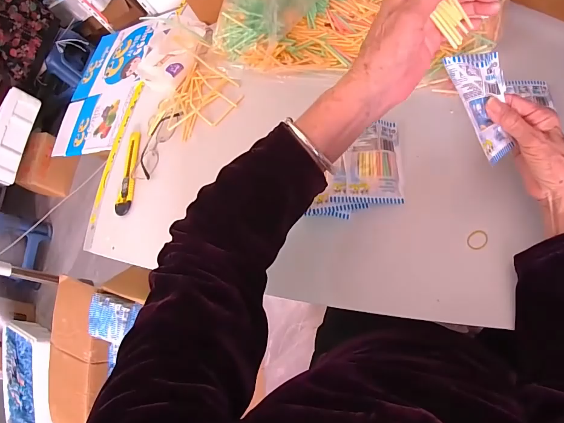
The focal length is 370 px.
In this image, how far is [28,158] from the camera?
1580 millimetres

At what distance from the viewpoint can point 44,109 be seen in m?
2.13

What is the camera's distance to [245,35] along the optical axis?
493 millimetres

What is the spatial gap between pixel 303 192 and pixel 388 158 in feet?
0.43

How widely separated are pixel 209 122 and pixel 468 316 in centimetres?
44.8

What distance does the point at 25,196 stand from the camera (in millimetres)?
2139

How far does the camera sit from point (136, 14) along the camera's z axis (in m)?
1.88

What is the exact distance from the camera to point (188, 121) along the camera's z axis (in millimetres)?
574

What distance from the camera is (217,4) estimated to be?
0.53 metres

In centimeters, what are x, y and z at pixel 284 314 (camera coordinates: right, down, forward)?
(0.0, 31.1, 111.1)

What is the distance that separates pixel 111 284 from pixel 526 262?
772 mm

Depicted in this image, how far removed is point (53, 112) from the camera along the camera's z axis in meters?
2.17

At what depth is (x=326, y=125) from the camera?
28.8cm

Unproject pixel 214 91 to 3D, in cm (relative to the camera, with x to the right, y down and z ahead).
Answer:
(-11.5, -18.9, 56.8)

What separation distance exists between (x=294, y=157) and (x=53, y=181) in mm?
1903

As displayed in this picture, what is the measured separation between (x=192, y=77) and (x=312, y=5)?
0.23m

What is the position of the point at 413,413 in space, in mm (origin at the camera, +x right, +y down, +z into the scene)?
(92, 153, 237)
